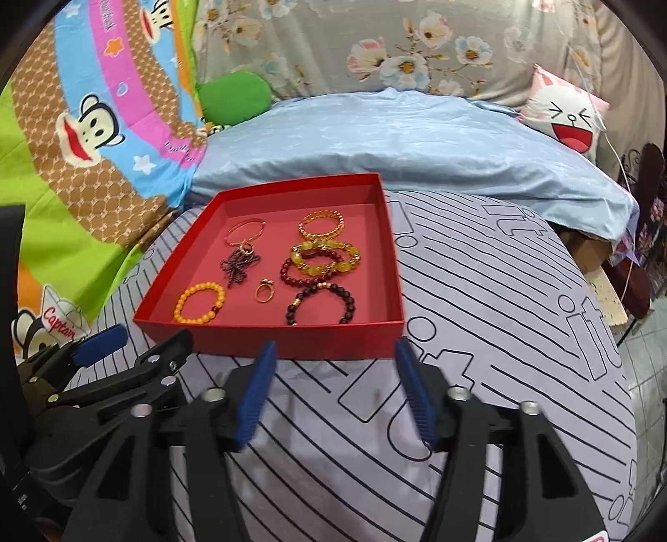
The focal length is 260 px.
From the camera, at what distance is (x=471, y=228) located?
0.294 metres

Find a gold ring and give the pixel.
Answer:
(264, 290)

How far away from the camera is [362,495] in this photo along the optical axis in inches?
4.92

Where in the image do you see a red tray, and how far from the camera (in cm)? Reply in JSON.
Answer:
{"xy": [291, 346], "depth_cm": 18.4}

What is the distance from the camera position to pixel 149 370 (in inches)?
3.35

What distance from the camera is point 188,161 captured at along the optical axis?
1.711 ft

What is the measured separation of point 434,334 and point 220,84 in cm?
118.8

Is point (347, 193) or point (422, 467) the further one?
point (347, 193)

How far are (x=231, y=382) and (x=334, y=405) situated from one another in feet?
0.366

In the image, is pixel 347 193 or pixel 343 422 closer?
pixel 343 422

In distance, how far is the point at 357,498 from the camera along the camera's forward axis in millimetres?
124

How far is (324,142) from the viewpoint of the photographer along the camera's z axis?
19.12 inches

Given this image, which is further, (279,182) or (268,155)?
(268,155)

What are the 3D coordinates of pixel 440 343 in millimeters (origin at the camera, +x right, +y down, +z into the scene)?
(87, 52, 195)

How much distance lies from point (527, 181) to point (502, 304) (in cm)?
35.9

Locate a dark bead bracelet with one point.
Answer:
(320,303)

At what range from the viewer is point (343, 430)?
16.0 centimetres

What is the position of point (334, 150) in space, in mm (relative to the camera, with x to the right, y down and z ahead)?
(-1, -244, 442)

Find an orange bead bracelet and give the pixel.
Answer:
(199, 303)

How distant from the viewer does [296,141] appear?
0.513 meters

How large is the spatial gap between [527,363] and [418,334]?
104 mm
